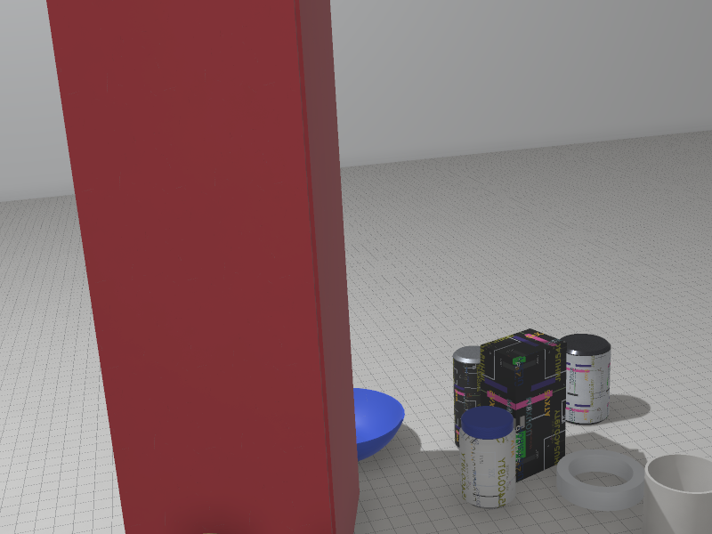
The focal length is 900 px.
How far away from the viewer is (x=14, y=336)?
1.712 metres

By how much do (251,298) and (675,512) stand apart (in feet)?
1.628

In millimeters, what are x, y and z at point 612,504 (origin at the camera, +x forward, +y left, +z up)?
(1046, -297, -274)

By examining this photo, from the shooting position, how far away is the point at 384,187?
2816mm

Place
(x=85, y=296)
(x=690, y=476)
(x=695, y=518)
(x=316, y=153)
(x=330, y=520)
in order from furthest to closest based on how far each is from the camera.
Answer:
1. (x=85, y=296)
2. (x=690, y=476)
3. (x=695, y=518)
4. (x=330, y=520)
5. (x=316, y=153)

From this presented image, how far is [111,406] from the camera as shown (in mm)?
845

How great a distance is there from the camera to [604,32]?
3.275m

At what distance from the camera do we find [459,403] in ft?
3.872

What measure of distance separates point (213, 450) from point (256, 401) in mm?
68

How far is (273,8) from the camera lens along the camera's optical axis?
72.6 cm

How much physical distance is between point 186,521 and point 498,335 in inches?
32.85

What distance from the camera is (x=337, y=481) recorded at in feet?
2.940

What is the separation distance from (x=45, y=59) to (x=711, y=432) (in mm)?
2345

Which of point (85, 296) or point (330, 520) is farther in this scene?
point (85, 296)

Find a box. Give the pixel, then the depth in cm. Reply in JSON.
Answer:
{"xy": [529, 394], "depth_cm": 109.6}

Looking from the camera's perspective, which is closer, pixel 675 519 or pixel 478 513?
pixel 675 519

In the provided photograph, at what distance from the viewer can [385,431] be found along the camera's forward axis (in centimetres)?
123.0

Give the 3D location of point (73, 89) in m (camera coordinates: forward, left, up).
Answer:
(0.759, 0.237, 0.149)
